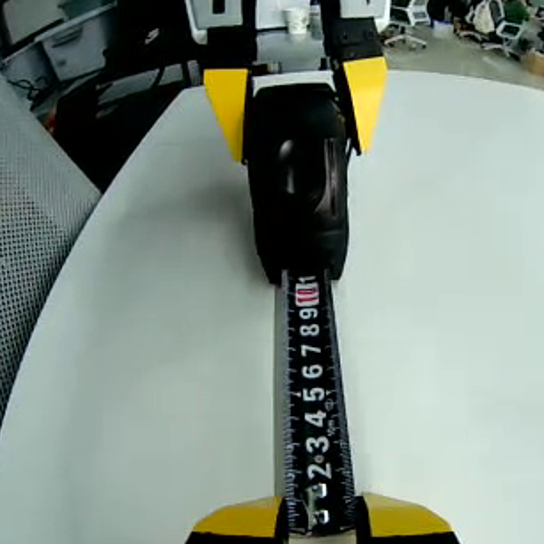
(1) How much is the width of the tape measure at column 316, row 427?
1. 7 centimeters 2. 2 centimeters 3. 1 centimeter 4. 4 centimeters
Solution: 2
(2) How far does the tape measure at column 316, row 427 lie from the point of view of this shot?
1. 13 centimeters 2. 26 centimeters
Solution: 1
